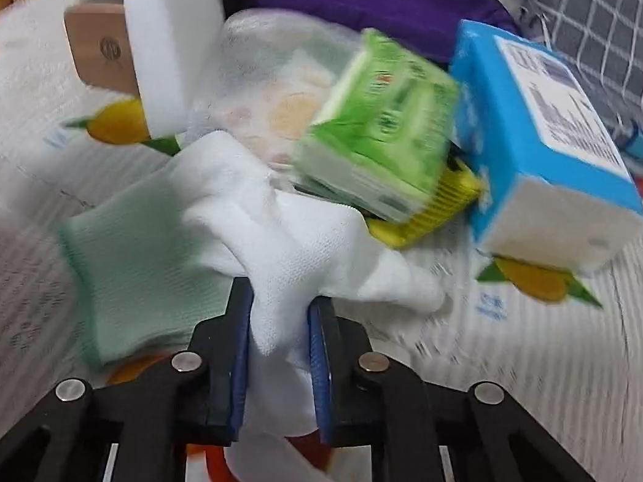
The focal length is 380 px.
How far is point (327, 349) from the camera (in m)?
0.084
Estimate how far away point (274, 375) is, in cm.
9.8
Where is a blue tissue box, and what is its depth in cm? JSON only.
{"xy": [560, 203], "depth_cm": 12.8}
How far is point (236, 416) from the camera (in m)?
0.066
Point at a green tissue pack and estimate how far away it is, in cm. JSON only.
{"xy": [372, 150], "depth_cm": 12.9}
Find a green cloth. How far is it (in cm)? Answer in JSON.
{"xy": [144, 295], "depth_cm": 13.1}
